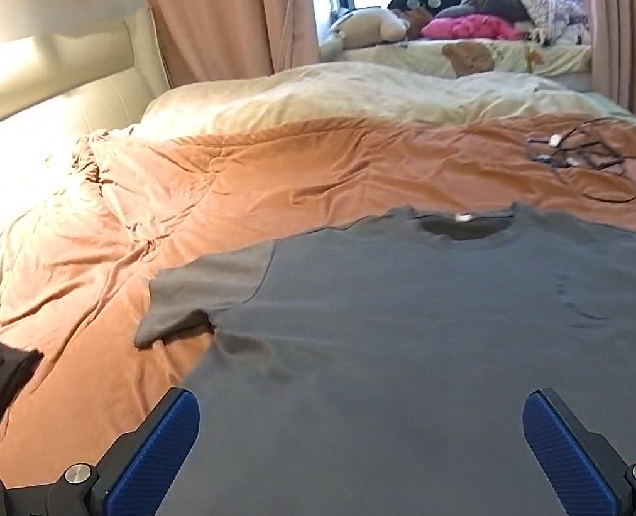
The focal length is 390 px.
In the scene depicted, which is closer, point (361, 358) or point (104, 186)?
point (361, 358)

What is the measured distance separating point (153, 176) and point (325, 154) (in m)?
0.410

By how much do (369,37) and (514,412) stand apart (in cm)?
153.5

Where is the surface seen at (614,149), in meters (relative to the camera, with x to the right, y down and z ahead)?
(0.520, -0.206, 0.543)

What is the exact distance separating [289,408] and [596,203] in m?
0.448

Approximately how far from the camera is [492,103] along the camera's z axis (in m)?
0.809

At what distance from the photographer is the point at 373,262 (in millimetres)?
371

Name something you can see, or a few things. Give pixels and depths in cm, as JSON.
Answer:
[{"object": "grey T-shirt", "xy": [429, 360], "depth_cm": 24.4}]

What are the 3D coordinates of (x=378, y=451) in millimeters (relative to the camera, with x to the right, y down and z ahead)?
(31, 102, 191)

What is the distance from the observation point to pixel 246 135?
898 millimetres

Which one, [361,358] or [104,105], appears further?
[104,105]

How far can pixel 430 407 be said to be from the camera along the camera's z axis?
0.209 metres

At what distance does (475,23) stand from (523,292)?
59.67 inches

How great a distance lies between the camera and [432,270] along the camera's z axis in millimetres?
339

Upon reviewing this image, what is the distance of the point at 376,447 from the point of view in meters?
0.193

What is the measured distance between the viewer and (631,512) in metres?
0.046

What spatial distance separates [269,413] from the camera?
0.765 feet

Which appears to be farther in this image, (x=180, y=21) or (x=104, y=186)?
(x=180, y=21)
